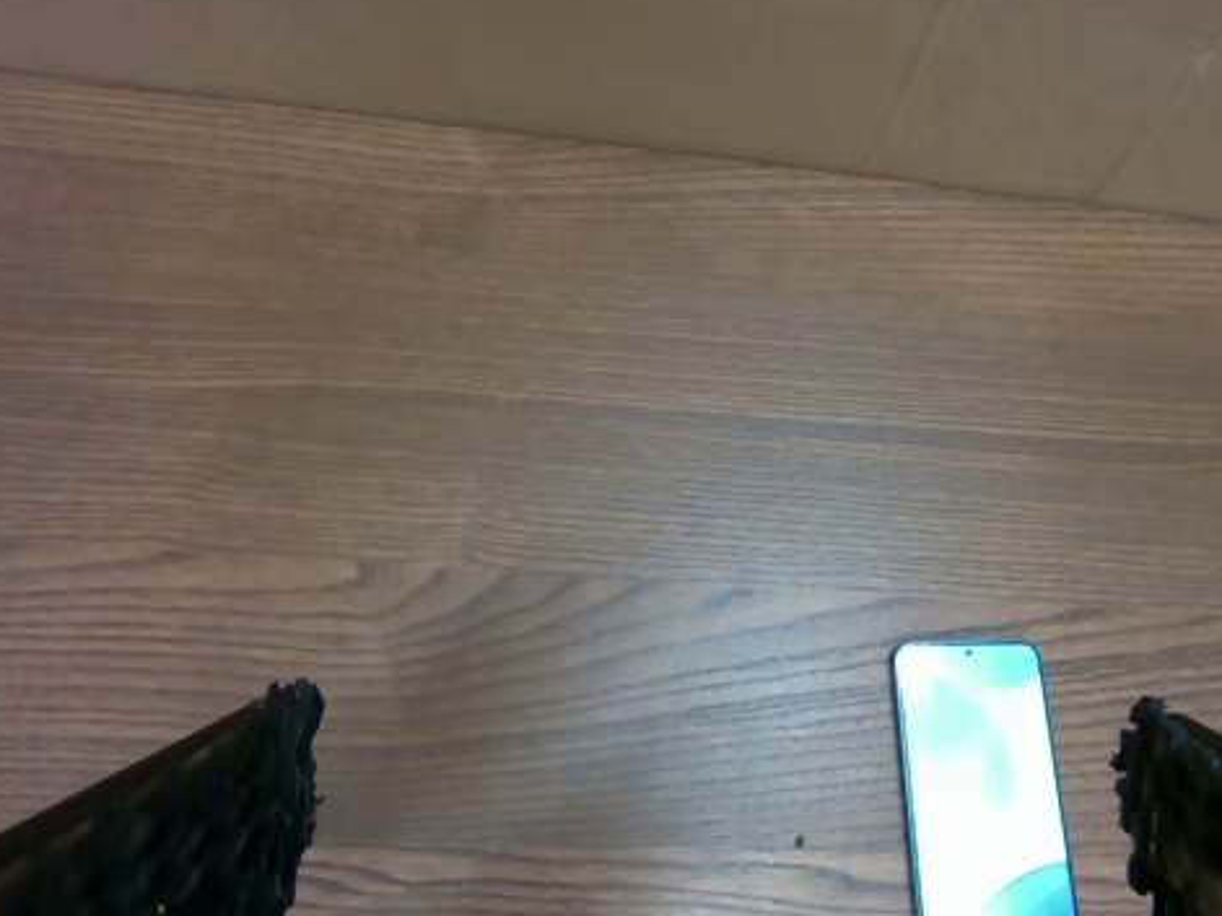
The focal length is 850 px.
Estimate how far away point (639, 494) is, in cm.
42.6
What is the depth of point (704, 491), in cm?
43.2
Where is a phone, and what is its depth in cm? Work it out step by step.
Pixel: (976, 735)
Endpoints: (906, 787), (1056, 773)
Size in the image = √((1056 - 906)² + (787 - 773)²) = 151 px
True size ≈ 7.5 cm
Depth = focal length · true size / size in the image = 850 · 7.5 / 151 = 42.2 cm
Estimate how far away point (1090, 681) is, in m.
0.428
